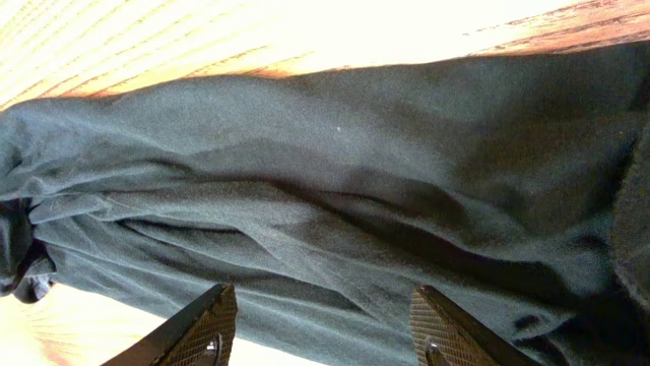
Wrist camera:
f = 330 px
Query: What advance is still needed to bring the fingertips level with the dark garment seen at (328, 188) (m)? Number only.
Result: 0.048
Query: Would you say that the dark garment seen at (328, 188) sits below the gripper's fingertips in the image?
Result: No.
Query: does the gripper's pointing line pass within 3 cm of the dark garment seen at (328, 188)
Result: Yes.
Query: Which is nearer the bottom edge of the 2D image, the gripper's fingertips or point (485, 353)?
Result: Point (485, 353).
